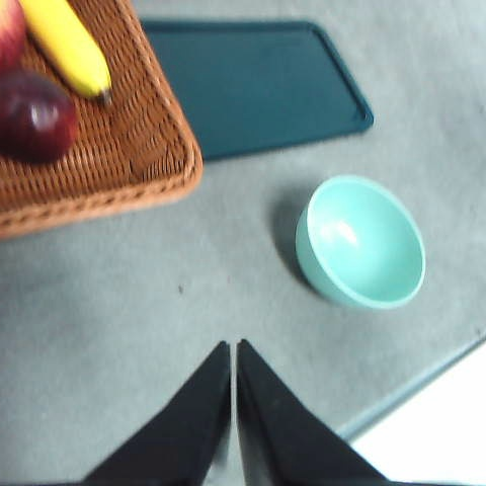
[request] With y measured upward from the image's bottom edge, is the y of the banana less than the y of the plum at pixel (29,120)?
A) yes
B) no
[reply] B
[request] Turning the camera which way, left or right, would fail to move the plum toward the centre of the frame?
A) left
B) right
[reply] B
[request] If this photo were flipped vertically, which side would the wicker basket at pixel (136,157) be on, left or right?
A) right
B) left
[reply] B
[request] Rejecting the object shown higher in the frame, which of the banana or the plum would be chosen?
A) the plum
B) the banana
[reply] A
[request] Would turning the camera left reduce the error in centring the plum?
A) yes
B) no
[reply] A
